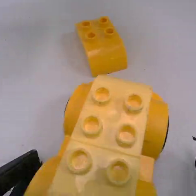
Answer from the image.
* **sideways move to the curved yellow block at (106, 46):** 0.9 centimetres to the left
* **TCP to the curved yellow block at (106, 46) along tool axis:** 6.1 centimetres
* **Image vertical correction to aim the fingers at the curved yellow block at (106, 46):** Up
